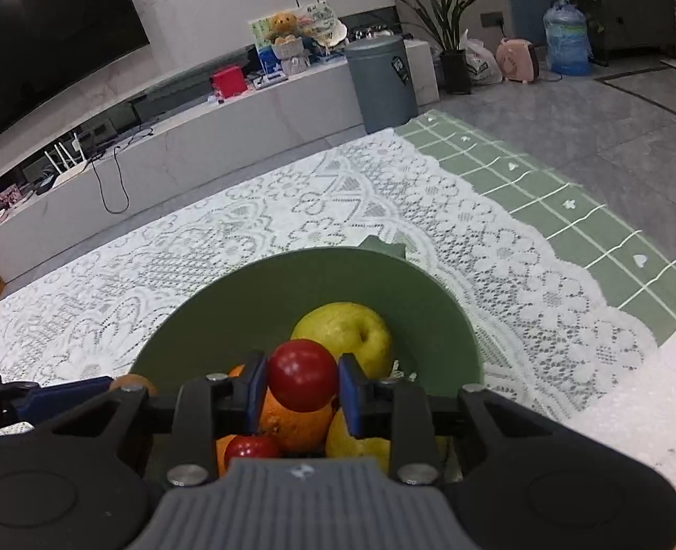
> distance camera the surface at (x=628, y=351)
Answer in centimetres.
Approx. 22.1 cm.
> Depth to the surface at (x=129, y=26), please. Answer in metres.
Approx. 1.290 m.
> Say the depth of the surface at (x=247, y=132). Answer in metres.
Approx. 1.605 m.
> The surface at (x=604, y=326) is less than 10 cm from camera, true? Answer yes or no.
No.
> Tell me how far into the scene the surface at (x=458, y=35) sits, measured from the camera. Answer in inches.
Approx. 65.0 in.
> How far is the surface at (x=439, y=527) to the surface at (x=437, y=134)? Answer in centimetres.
Approx. 55.7 cm.
